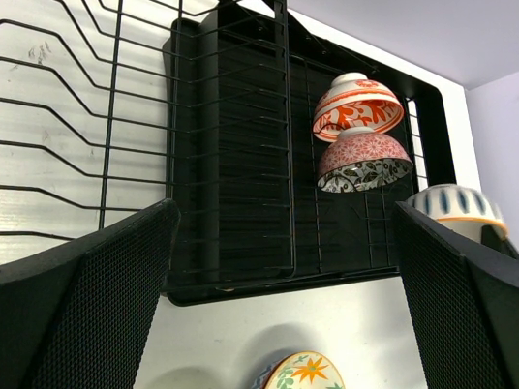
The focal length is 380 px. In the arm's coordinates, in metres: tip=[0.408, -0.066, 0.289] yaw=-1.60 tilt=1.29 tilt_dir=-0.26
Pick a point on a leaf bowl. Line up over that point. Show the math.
Leaf bowl: pixel (299, 374)
Where the gripper would land: (106, 254)
Gap right in the image ≈ 0.215 m
Gap up in the image ≈ -0.119 m
Image right, in the arm's axes = (cos(yaw), sin(yaw)) = (cos(-1.60), sin(-1.60)) = (-0.029, -1.000)
Image up, in the arm's axes = (-sin(yaw), cos(yaw)) = (1.000, -0.029)
Move = gap right × image right + gap up × image up = 0.215 × (-0.029, -1.000) + (-0.119) × (1.000, -0.029) = (-0.125, -0.212) m
New position = tip + move = (0.408, -0.066) + (-0.125, -0.212) = (0.283, -0.278) m
Distance to move = √((-0.125)² + (-0.212)²) = 0.246 m
Lined up before moving (within 0.02 m)? 0.246 ≥ 0.02, so no
